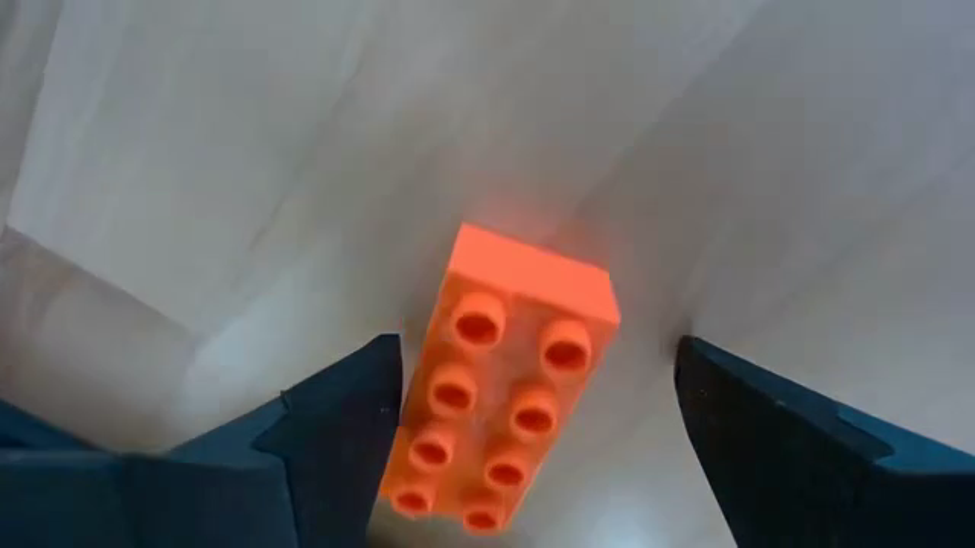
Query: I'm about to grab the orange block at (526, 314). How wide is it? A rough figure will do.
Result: ~1 in
